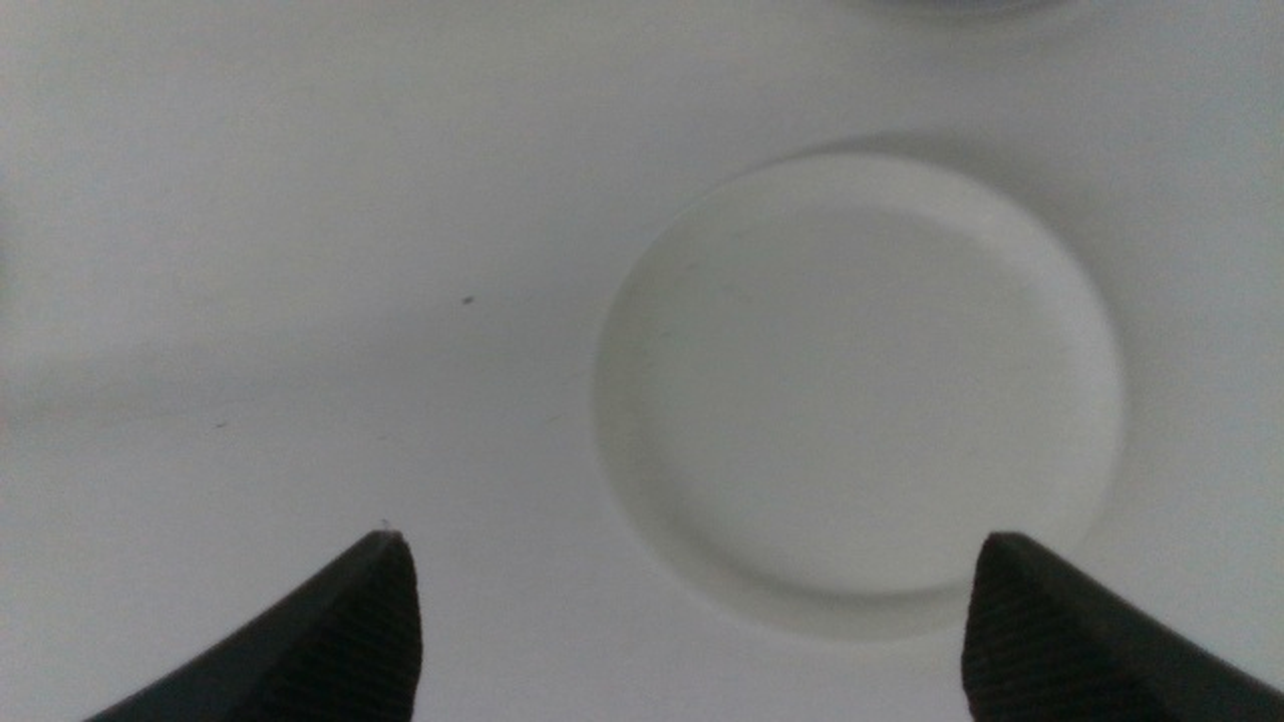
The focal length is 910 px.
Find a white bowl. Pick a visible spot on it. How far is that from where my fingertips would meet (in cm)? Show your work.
Where the fingertips would meet: at (692, 601), depth ≈ 11.9 cm
White bowl: at (859, 392), depth ≈ 34.1 cm
Ahead = object depth - fingertip depth = 34.1 - 11.9 = 22.2 cm
Right of the fingertips ≈ 7.5 cm
Down from the fingertips ≈ -1.9 cm
Distance = √(ahead² + right² + down²) = √(22.2² + 7.5² + (-1.9)²) = 23.5 cm
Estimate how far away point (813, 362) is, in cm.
34.7
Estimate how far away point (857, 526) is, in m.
0.33
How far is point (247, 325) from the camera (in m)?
0.41
